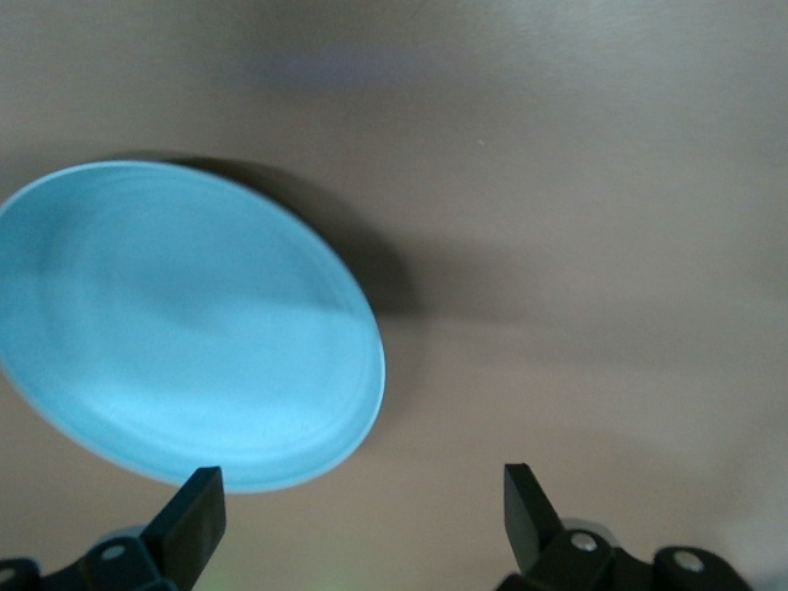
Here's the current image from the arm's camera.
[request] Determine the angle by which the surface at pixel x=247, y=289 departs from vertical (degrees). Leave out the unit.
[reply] 88
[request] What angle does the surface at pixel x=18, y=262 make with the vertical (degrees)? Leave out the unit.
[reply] 62
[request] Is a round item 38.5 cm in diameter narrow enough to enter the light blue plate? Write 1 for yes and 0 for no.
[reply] 0
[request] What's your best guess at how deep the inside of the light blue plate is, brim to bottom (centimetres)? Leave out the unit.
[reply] 1.6
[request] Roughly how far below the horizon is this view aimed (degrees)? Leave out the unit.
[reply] 59
